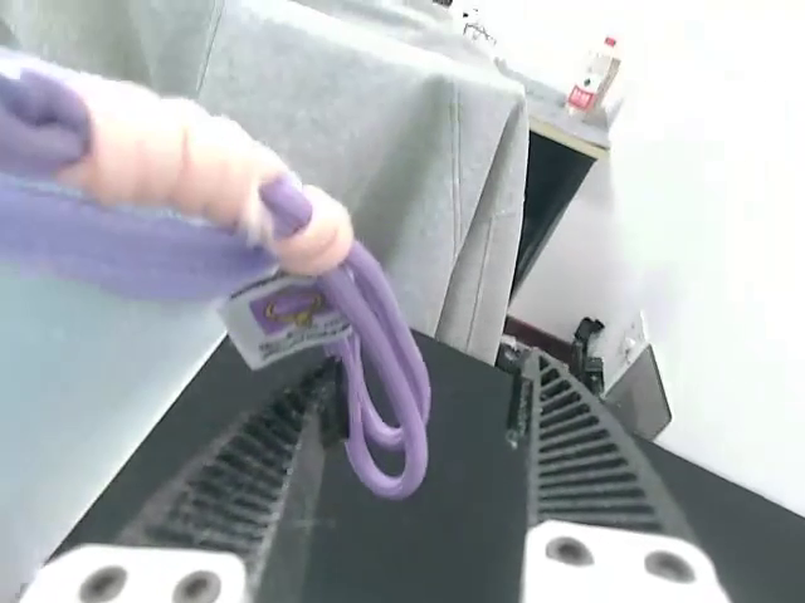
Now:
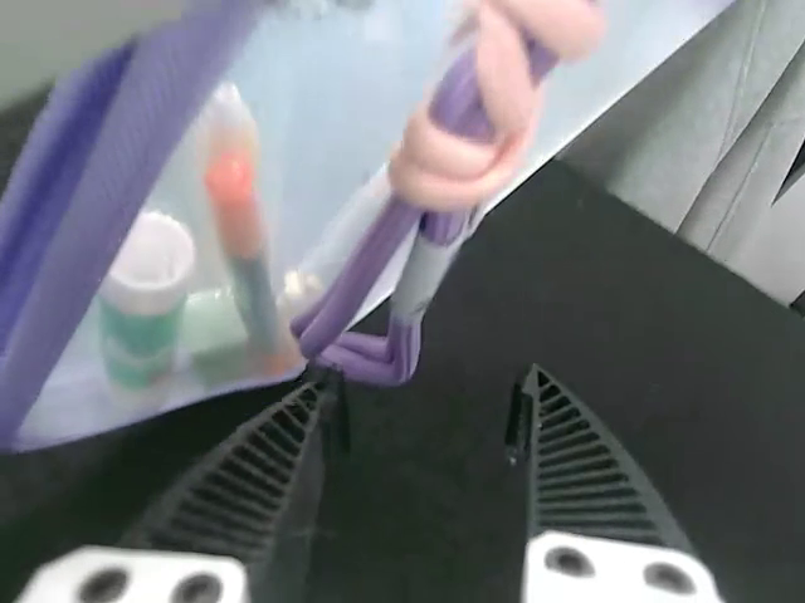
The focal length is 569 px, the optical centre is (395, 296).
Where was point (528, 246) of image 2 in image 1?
hidden
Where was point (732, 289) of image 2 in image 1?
[476, 400]
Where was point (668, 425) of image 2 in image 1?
[423, 568]
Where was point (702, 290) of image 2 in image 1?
[450, 408]
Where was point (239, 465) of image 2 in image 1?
on the gripper
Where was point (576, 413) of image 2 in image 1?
on the gripper
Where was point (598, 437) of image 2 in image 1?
on the gripper
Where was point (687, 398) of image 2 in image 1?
[440, 531]
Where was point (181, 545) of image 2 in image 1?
on the gripper
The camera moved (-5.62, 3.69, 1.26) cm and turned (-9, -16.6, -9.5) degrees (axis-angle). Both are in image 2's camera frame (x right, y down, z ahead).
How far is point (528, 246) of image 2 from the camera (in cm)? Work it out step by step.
Same point in image 1: hidden, so can't triangulate
Depth ≈ 35.8 cm
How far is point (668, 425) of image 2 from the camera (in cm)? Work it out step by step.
Same point in image 1: (423, 568)
Lens distortion: small
Without the rotation = (423, 568) rotated by (9, 16.6, 9.5) degrees = (549, 489)
Parallax in x = 549 − 668 = -119 px
Pixels from centre = 549 − 395 = 154 px
Depth = (focal length × move right − pixels from centre × move ahead) ÷ parallax = (569 × (-5.62) − 154 × 1.26) ÷ (-119) = (-3197.78 − 194.04) ÷ (-119) = -3391.82 ÷ (-119) = 28.5 cm
